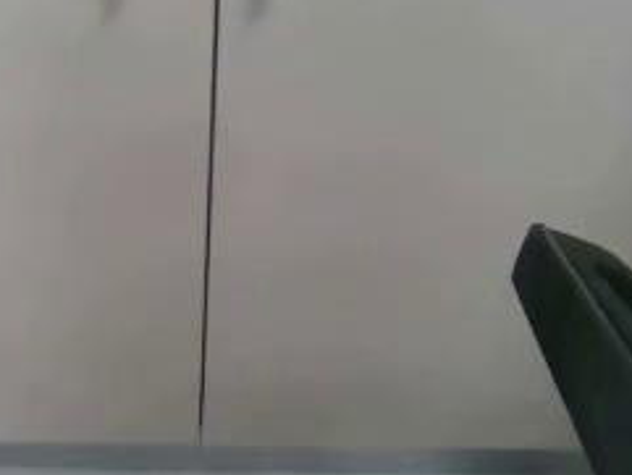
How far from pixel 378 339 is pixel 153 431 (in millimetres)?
209

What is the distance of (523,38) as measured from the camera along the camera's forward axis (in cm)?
50.6

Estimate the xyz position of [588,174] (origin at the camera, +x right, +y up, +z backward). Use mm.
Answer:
(165, 38, -575)

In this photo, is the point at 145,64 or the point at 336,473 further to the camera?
the point at 336,473

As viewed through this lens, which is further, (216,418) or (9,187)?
(216,418)

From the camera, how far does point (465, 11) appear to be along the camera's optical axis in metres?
0.491

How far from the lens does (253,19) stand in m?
0.477

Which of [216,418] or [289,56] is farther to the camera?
[216,418]

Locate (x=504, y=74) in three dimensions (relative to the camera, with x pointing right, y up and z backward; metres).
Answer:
(0.103, 0.091, -0.520)

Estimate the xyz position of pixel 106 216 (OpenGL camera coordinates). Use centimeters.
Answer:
(-14.0, 1.4, -55.3)

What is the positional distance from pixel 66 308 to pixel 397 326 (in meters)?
0.245

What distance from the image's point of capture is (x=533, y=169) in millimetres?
567

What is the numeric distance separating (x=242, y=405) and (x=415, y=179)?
0.822 feet

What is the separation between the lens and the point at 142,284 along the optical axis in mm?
597

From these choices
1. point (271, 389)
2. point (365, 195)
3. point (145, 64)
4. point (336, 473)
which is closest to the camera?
point (145, 64)

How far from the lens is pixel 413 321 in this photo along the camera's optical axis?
2.129 ft

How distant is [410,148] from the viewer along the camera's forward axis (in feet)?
1.791

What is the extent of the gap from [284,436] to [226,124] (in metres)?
0.319

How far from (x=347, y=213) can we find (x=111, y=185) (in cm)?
15.5

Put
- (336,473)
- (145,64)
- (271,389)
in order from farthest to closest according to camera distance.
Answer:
1. (336,473)
2. (271,389)
3. (145,64)

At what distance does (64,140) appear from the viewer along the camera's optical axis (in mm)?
511

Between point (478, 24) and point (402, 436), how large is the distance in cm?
37.4

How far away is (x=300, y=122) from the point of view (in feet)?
1.717
